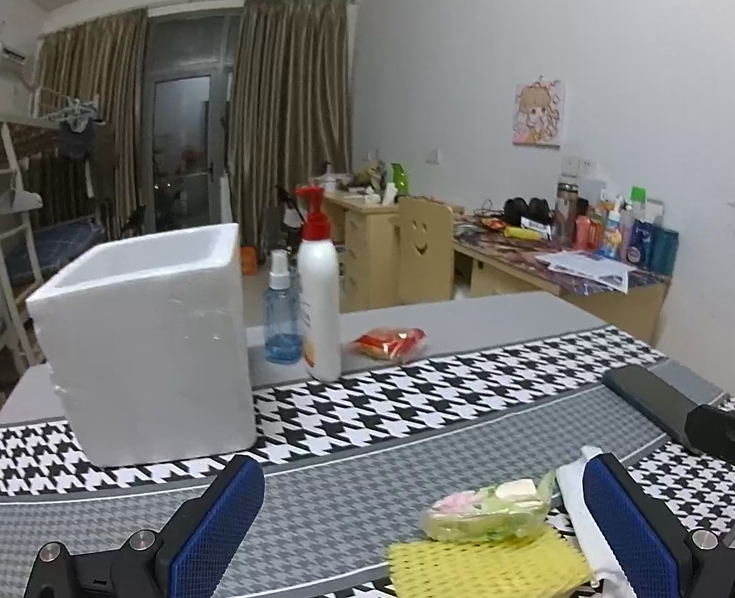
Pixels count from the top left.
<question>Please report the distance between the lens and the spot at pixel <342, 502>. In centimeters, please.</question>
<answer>25.2</answer>
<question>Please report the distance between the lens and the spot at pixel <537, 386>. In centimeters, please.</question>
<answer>38.9</answer>
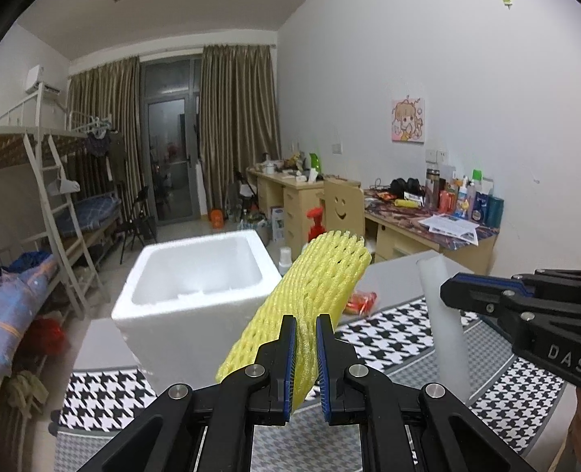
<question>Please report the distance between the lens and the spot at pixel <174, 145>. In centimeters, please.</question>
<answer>330.6</answer>
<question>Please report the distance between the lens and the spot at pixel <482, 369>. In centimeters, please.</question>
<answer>25.4</answer>
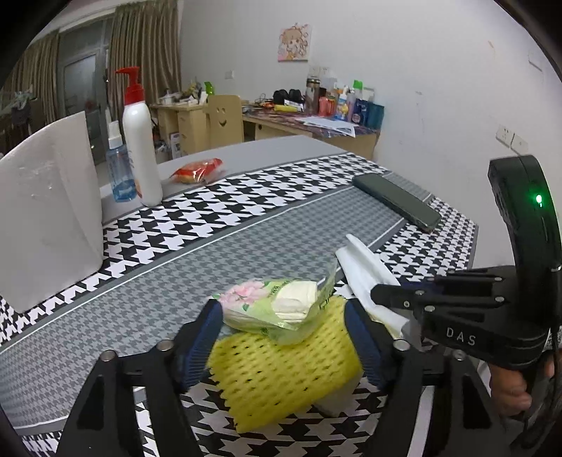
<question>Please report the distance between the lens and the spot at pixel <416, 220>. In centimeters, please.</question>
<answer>27.4</answer>
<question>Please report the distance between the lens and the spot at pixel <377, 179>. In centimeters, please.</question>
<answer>35.5</answer>
